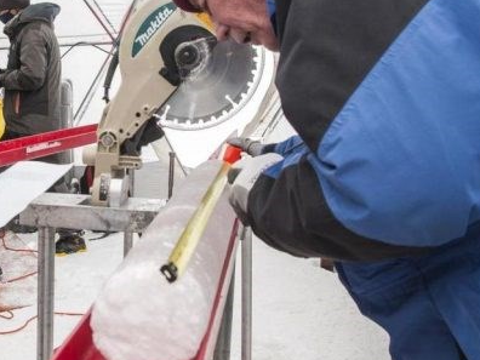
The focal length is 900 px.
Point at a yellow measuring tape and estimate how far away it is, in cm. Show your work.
Pixel: (195, 228)
Edges: (167, 280), (229, 164)
Size in pixels = √((229 - 167)² + (280 - 164)²) = 132 px
Actual size ≈ 29.3 cm
Depth = focal length · actual size / size in pixels = 900 · 29.3 / 132 = 199.8 cm
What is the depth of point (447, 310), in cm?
193.4
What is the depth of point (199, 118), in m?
3.25
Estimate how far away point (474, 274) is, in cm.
190.8
